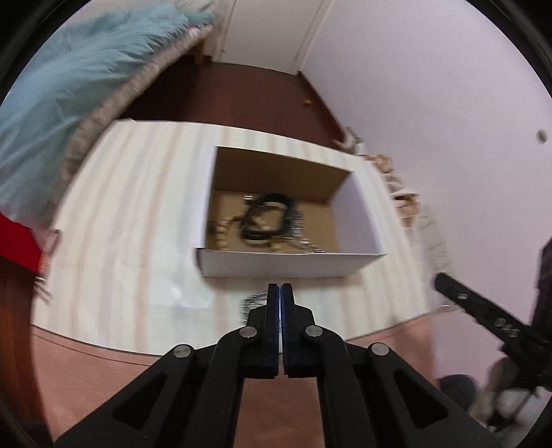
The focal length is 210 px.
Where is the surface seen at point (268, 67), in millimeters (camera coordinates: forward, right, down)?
(1769, -96, -1795)

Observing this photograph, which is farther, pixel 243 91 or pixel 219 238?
pixel 243 91

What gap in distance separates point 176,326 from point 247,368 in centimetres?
14.5

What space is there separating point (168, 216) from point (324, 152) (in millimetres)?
301

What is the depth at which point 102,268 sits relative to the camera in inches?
6.59

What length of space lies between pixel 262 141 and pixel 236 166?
0.455ft

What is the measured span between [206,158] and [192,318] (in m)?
0.218

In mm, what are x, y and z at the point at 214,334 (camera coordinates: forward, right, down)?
(180, -60, 96)

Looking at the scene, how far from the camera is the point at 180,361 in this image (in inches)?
2.26

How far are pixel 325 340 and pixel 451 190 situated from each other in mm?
860

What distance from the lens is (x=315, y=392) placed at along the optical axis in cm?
17.6

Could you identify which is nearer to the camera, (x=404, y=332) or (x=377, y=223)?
(x=404, y=332)

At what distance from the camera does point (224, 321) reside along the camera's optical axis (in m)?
0.190

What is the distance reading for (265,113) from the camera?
123.0 centimetres

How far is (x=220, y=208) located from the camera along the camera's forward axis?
0.817 ft

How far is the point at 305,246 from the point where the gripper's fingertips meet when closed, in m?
0.136

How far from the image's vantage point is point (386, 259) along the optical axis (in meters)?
0.298

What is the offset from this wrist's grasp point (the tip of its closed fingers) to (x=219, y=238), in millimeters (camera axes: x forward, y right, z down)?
(94, -62, -30)

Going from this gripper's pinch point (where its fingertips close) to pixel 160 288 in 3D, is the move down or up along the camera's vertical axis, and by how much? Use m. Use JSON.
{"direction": "down", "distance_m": 0.020}

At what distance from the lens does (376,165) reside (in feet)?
2.411

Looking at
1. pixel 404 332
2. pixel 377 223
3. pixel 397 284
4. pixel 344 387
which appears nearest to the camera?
pixel 344 387

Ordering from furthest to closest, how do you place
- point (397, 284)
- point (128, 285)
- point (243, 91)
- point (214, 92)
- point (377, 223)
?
1. point (243, 91)
2. point (214, 92)
3. point (377, 223)
4. point (397, 284)
5. point (128, 285)

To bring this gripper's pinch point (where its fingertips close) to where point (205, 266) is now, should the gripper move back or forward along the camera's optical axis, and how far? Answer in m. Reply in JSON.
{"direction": "forward", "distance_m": 0.046}

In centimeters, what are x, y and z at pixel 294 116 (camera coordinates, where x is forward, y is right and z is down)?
(132.4, 12.2, -82.3)

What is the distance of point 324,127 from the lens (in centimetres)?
137.6

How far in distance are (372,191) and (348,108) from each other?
1.158 metres

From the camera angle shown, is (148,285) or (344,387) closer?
(344,387)
